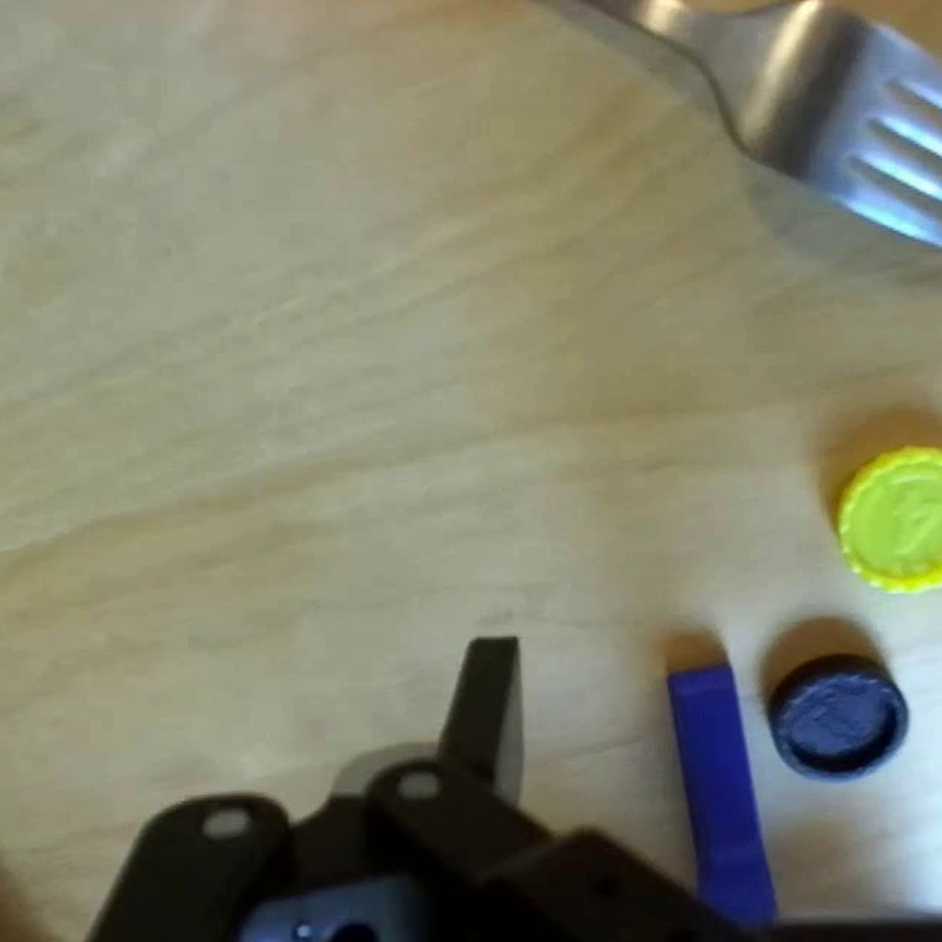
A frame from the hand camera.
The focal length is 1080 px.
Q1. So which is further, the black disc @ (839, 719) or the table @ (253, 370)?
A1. The black disc is deeper.

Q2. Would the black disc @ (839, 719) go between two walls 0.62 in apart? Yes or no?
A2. no

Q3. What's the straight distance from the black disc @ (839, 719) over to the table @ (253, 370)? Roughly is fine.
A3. My estimate is 15 cm.

